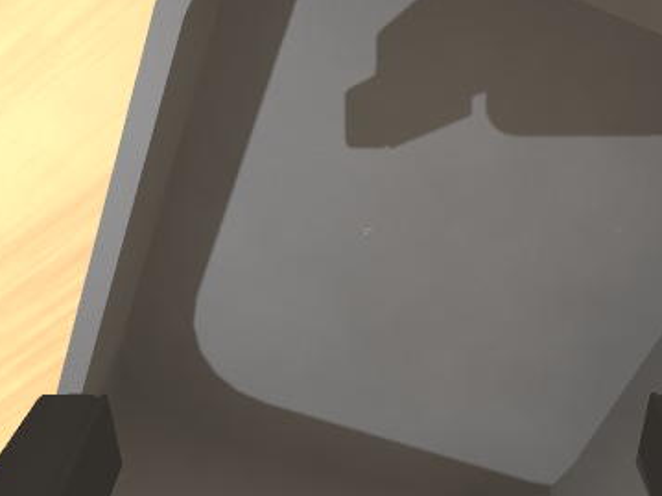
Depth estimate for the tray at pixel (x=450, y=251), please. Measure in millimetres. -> approx. 184 mm
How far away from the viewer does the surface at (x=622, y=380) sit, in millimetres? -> approx. 200 mm
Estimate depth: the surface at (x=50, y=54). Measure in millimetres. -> approx. 170 mm
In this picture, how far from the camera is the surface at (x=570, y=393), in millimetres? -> approx. 203 mm
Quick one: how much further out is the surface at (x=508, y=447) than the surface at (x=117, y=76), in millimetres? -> approx. 42 mm
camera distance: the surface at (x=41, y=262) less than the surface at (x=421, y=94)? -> no
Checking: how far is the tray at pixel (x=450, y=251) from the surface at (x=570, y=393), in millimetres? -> approx. 56 mm
